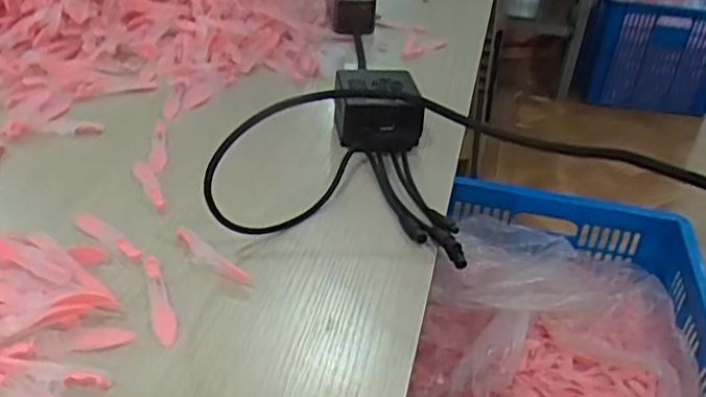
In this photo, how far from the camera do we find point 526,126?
2193 millimetres

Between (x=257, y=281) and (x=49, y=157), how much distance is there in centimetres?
24.9

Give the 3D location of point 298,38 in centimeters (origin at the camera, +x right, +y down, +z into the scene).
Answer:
(-6.9, -20.0, 82.6)

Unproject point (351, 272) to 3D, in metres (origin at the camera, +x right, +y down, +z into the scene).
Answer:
(-0.001, 0.052, 0.468)

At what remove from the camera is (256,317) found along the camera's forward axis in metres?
0.429

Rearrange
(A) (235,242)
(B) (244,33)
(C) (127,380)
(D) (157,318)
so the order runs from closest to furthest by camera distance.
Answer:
(C) (127,380), (D) (157,318), (A) (235,242), (B) (244,33)

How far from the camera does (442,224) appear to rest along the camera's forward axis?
515 mm

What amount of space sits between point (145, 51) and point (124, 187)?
26.9 centimetres

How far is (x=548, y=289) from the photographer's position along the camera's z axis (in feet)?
3.378

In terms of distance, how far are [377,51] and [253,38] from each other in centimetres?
15.4

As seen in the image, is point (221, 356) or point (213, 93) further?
point (213, 93)

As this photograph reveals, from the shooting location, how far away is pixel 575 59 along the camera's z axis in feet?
6.973

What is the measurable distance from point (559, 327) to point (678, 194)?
105.0cm

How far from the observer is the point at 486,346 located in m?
0.945

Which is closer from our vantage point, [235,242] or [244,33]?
[235,242]

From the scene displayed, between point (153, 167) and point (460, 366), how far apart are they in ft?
1.764

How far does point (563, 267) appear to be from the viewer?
43.35 inches

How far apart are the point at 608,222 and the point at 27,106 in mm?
940

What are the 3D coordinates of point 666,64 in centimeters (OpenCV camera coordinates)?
(105.0, -44.9, 221.0)

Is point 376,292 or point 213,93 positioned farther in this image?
point 213,93

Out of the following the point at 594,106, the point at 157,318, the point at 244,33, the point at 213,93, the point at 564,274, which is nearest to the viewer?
the point at 157,318

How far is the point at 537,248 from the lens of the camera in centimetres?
114.3

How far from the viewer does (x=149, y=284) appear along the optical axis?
17.21 inches
